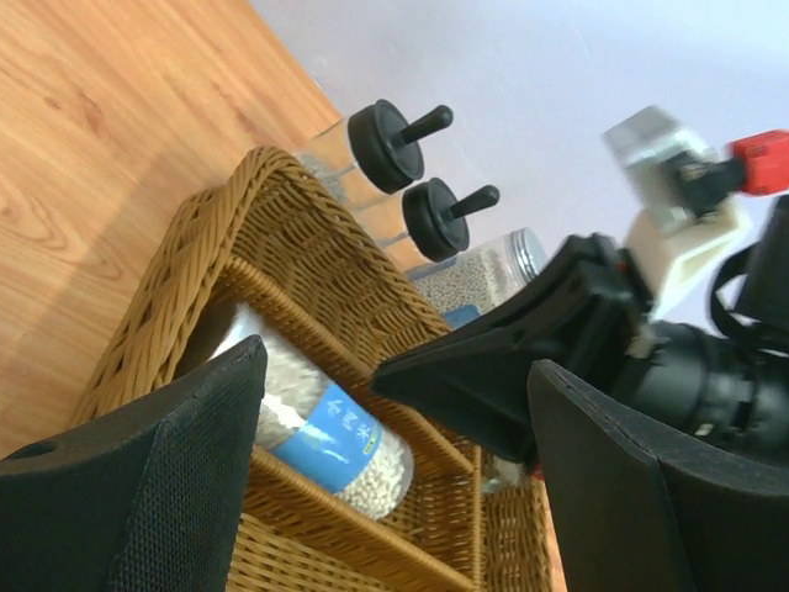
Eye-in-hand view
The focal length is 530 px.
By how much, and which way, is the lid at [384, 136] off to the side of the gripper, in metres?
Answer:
left: 0.019
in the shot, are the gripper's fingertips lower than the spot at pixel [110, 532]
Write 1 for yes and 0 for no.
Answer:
0
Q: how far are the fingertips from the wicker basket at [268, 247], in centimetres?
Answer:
23.6
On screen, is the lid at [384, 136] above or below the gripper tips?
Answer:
above
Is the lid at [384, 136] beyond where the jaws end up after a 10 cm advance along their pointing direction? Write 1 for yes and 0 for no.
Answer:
1
